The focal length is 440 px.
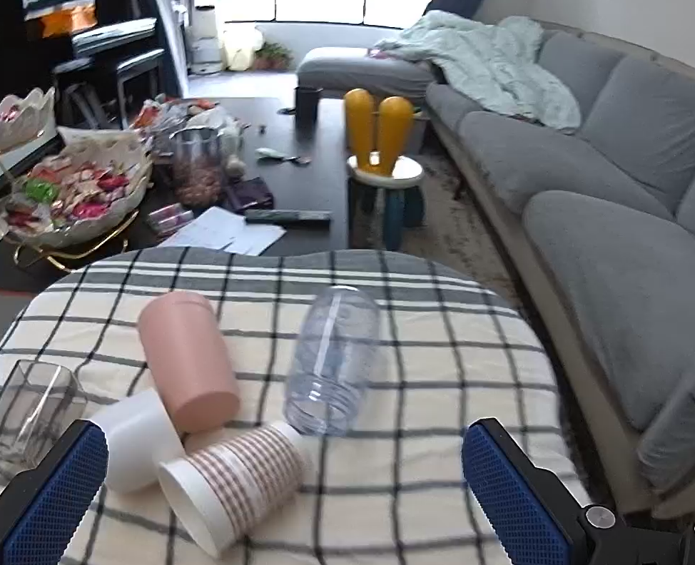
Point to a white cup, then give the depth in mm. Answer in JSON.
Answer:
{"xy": [135, 444], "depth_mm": 255}

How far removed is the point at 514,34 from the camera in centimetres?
215.3

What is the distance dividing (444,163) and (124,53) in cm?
213.8

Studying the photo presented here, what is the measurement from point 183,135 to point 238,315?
1.623 feet

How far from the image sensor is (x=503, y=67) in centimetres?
188.1

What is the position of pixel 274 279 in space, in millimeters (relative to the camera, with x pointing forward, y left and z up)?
(498, 83, 4)

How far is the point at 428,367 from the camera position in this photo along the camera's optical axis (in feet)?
1.357

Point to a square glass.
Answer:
(28, 423)

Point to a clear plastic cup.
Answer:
(335, 373)

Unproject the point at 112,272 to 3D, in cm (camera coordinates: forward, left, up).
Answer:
(48.0, 28.4, 1.4)

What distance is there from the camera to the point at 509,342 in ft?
1.470

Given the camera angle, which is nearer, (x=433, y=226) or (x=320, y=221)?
(x=320, y=221)

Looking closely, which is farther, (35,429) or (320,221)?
(320,221)

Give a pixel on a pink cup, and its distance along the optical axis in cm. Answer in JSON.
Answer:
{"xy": [189, 359], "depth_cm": 31.6}

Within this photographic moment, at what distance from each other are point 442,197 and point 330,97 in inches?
36.06

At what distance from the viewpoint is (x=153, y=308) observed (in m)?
0.344

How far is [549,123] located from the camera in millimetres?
1673

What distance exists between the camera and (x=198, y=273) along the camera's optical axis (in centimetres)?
49.4

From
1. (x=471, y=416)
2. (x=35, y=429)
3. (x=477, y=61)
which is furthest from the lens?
(x=477, y=61)

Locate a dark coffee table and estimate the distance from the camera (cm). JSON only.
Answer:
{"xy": [300, 180], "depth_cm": 94.2}

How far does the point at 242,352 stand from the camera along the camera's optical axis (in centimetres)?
40.5

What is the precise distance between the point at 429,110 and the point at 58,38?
1.994m

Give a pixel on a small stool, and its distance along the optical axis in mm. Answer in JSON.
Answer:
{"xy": [385, 180], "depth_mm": 1357}
